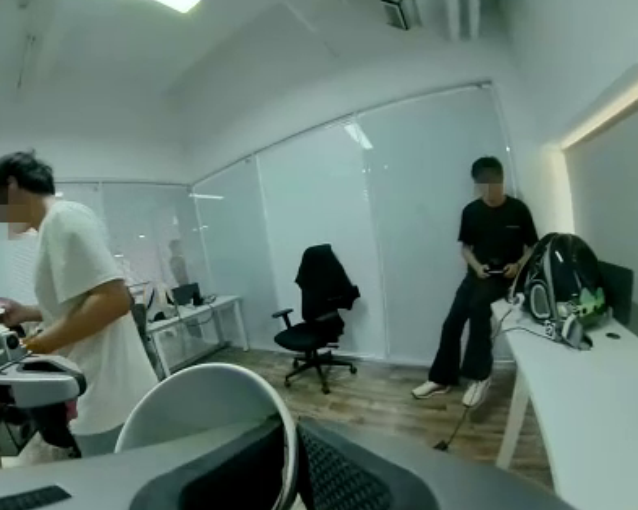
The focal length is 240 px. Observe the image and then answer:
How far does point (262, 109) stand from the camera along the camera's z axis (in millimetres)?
2439

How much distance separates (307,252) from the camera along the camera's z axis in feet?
7.528

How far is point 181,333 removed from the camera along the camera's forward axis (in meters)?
2.613

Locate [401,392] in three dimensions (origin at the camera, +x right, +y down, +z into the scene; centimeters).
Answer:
(66.2, 102.1, 165.4)

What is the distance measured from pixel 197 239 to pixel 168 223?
1.514 feet

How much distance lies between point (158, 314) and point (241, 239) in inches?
48.70

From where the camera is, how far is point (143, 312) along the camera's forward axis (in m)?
1.700

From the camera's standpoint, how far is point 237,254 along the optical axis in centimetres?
280.8

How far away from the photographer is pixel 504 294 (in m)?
1.290

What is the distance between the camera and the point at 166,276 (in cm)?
259.5

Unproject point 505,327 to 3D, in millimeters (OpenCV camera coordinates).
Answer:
(860, 291, 957)

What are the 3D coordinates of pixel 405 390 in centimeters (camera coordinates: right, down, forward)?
(68.9, 101.2, 166.2)

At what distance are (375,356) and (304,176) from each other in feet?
6.037

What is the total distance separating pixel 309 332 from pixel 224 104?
273.3cm

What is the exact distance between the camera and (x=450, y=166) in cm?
179.3

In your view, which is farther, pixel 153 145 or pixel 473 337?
pixel 153 145

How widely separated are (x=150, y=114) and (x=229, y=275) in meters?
2.329

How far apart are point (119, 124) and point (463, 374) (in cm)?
396.0

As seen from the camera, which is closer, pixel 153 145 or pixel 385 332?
pixel 385 332

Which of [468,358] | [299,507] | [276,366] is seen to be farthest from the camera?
[276,366]

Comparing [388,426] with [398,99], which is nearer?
[388,426]

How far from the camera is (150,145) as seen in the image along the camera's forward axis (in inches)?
99.74

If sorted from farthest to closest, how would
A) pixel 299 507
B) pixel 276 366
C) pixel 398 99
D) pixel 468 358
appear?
pixel 276 366
pixel 398 99
pixel 468 358
pixel 299 507
